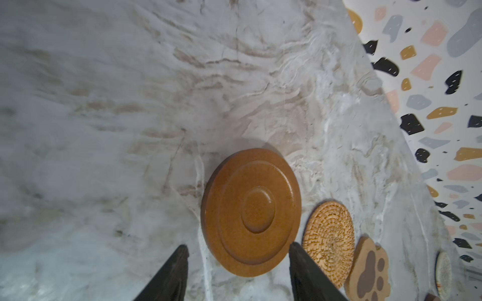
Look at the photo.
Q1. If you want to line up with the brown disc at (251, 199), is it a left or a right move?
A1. Right.

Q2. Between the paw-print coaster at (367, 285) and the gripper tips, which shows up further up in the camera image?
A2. The gripper tips are further up in the camera image.

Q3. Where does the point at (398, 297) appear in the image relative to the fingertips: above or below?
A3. The point at (398, 297) appears below the fingertips in the image.

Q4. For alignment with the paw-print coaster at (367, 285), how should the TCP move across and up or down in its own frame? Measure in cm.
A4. The in-plane displacement from the gripper axis to the paw-print coaster at (367, 285) amounts to 19.7 cm to the right and 18.6 cm down.

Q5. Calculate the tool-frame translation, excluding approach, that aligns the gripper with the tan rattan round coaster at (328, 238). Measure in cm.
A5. To line the gripper up with the tan rattan round coaster at (328, 238) in its own frame, it should move 11.9 cm to the right and 9.6 cm down.

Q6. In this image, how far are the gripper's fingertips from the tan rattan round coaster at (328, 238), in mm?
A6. The fingertips are 177 mm from the tan rattan round coaster at (328, 238).

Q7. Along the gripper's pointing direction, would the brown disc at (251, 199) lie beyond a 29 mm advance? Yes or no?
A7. yes

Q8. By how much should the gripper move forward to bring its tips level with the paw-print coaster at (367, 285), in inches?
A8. The paw-print coaster at (367, 285): 3.3 in.

